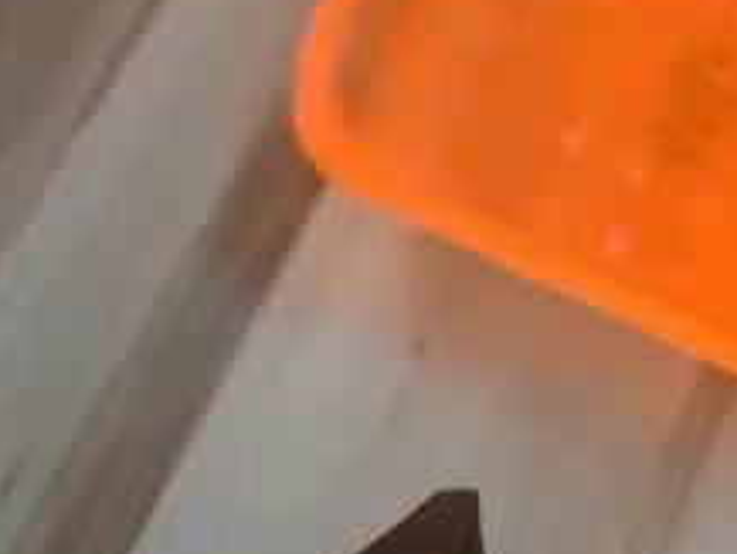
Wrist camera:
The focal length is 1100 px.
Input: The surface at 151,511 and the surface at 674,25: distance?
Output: 15.4cm
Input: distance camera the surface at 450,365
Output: 21.9cm
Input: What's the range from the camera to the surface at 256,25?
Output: 22.9cm
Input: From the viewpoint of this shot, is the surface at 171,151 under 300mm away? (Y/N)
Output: Y
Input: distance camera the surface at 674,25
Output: 24.8cm
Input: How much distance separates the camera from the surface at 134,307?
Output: 21.0cm
